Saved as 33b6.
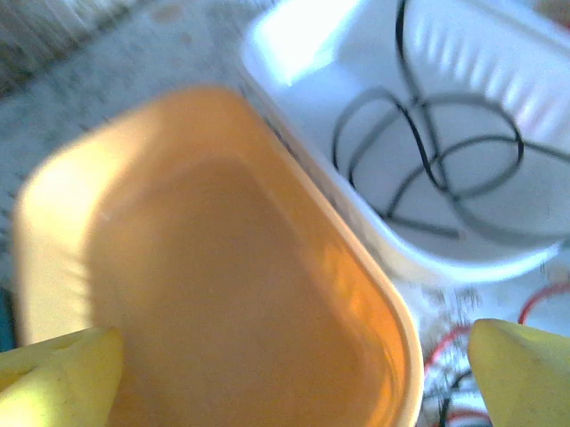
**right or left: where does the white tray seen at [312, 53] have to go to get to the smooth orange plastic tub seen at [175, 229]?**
left

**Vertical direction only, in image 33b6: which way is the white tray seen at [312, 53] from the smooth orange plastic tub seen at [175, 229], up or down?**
up

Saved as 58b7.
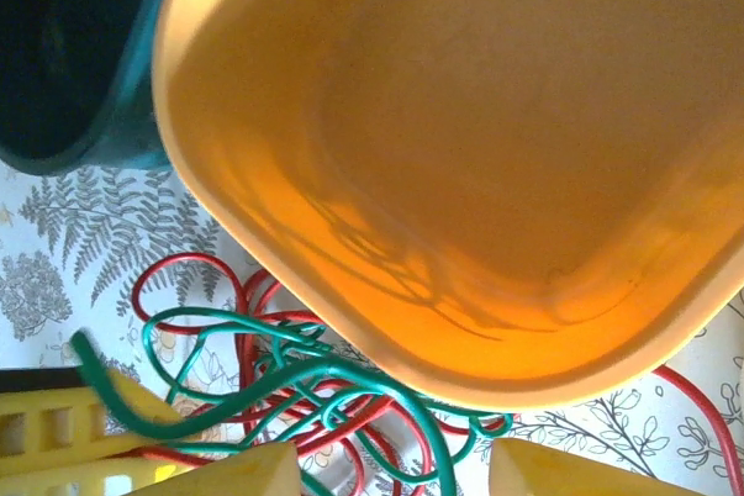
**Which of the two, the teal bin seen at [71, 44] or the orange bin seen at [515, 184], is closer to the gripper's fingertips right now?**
the orange bin

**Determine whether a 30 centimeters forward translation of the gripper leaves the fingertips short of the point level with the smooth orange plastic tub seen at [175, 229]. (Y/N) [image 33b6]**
N

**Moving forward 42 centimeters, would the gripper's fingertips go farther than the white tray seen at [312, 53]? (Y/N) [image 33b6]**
Y

